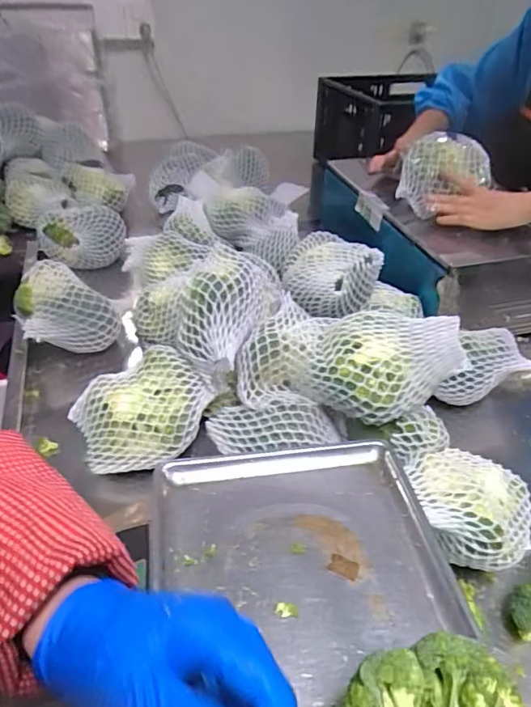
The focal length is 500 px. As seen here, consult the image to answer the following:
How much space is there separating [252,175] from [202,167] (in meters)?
0.156

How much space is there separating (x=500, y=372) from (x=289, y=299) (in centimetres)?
31.1

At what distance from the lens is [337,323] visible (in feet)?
1.971

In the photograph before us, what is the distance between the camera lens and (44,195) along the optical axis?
1.113 meters

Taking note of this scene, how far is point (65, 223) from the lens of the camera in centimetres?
96.9

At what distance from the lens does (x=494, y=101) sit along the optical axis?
1093mm

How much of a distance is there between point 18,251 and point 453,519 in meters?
0.983

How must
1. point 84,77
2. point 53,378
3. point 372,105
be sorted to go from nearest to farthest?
point 53,378, point 372,105, point 84,77

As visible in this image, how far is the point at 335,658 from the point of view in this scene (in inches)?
14.78

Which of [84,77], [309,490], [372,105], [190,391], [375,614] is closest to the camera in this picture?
[375,614]

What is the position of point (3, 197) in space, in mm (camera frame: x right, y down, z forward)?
(-565, -336, 1088)

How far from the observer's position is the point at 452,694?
0.282 m

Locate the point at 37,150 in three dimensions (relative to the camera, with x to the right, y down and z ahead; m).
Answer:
(-0.522, -0.464, 1.156)

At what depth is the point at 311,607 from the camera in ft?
1.325

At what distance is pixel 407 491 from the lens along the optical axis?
0.491 meters

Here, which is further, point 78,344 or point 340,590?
point 78,344

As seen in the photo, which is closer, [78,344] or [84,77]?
[78,344]

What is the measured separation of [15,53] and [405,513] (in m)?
1.421

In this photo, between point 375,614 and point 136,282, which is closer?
point 375,614

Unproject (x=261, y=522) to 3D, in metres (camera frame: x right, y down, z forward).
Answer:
(-0.003, 0.155, 0.464)

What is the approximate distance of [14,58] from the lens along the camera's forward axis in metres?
1.259

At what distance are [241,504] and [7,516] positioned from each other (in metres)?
0.239

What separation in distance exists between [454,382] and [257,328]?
0.284 metres
